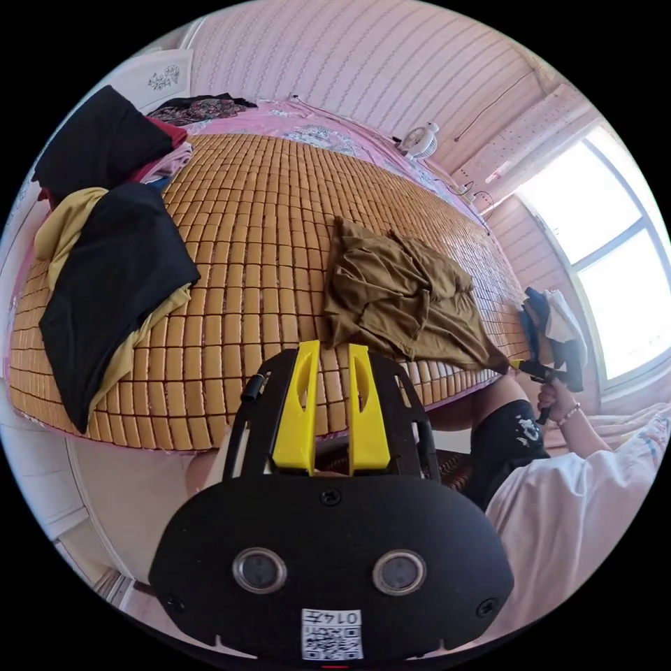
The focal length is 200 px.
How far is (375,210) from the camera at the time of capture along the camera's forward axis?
456 mm

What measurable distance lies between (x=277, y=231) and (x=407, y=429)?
1.162ft

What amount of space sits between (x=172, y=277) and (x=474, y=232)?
1.241m

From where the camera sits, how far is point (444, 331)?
1.249ft

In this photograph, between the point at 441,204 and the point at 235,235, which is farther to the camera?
the point at 441,204

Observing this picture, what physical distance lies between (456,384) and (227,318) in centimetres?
43.0

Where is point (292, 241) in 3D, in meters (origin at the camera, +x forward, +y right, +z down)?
(0.308, -0.078, -0.175)

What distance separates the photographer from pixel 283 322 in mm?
260

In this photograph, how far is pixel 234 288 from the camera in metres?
0.246

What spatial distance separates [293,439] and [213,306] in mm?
236

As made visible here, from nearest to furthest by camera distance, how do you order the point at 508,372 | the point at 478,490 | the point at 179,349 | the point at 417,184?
the point at 179,349, the point at 478,490, the point at 508,372, the point at 417,184

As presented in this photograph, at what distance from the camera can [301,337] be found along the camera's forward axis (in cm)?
26.6

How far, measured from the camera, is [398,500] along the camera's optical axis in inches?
1.74

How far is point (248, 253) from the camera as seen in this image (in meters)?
0.269

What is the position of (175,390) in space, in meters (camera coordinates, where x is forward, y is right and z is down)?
(0.183, -0.193, 0.056)

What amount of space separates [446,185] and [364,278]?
1360mm

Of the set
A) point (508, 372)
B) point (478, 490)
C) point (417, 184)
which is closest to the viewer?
point (478, 490)

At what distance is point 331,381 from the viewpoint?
26.5 centimetres

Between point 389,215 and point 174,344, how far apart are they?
1.881 ft

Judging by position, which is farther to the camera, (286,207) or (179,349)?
(286,207)

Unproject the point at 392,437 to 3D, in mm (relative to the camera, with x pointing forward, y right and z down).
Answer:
(68, 21, 36)

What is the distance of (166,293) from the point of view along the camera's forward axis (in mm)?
182
